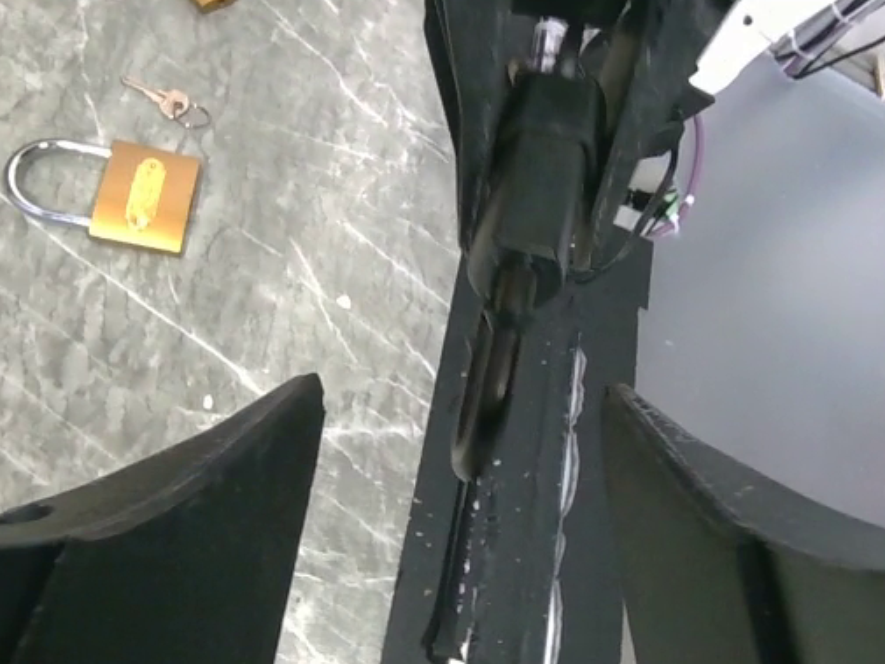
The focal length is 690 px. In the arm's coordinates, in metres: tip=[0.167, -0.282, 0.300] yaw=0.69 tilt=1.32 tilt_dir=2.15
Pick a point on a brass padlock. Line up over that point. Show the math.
Brass padlock: pixel (146, 195)
Going straight down, the gripper lands at: (285, 531)
Gap right in the picture ~ -0.109 m
Gap up in the picture ~ 0.184 m
Picture right, in the arm's axes = (cos(yaw), sin(yaw)) = (cos(0.69), sin(0.69)) = (0.771, 0.637)
Picture up, in the arm's axes = (-sin(yaw), cos(yaw)) = (-0.637, 0.771)
Move = gap right * picture right + gap up * picture up = -0.109 * (0.771, 0.637) + 0.184 * (-0.637, 0.771) = (-0.201, 0.072) m
New position = tip + move = (0.167, -0.282) + (-0.201, 0.072) = (-0.034, -0.210) m
Length of the move = sqrt((-0.201)**2 + 0.072**2) = 0.214 m
Lined up before moving (within 0.02 m)? 0.214 >= 0.02, so no
